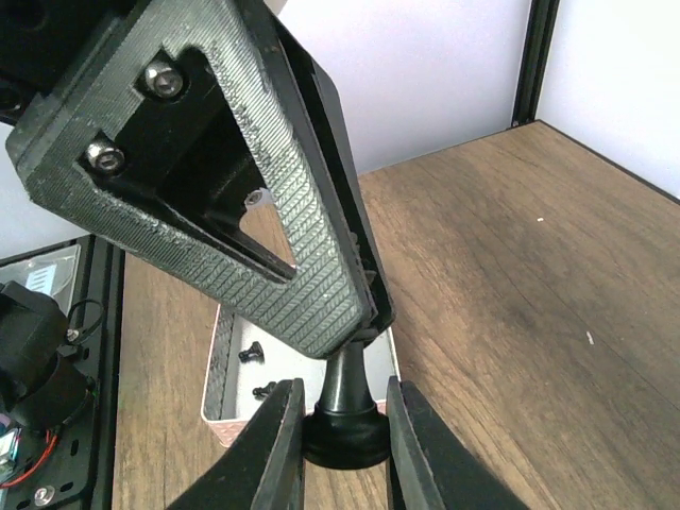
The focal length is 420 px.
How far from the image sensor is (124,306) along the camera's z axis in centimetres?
51.7

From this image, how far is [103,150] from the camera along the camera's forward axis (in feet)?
0.28

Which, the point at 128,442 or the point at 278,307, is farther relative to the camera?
the point at 128,442

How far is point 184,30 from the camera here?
0.254 feet

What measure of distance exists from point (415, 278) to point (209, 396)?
259 millimetres

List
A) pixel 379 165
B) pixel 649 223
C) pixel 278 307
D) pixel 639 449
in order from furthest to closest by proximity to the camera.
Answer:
pixel 379 165, pixel 649 223, pixel 639 449, pixel 278 307

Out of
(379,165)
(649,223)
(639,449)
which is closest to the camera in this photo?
(639,449)

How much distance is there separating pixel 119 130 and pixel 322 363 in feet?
1.19

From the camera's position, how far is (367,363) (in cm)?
41.4

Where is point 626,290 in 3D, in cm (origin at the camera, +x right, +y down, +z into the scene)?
(30.9, 3.8, 44.0)

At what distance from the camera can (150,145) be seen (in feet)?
0.29

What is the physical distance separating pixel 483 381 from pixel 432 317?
0.285ft

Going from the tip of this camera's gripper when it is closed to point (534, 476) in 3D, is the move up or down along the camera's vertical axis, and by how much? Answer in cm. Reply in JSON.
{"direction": "down", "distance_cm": 14.1}

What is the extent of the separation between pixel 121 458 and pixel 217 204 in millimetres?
369

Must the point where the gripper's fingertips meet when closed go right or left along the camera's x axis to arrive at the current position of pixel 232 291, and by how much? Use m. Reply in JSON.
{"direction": "left", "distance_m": 0.023}

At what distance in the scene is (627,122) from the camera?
59.0 centimetres

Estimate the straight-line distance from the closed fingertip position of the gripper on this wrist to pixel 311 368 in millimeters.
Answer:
333

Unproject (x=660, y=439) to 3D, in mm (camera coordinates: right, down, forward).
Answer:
(262, 150, 333)

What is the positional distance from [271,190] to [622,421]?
39.9cm

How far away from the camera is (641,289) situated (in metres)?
0.44

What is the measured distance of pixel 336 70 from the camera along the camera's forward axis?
2.032ft

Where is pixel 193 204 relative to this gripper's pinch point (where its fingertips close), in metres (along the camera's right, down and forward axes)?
(-0.042, -0.048, 0.020)

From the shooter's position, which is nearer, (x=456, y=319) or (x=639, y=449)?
(x=639, y=449)

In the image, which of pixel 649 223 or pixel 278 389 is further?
pixel 649 223

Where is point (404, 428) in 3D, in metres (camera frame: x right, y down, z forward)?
(0.012, 0.030, 0.072)

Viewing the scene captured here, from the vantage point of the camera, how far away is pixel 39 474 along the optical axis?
1.204 feet
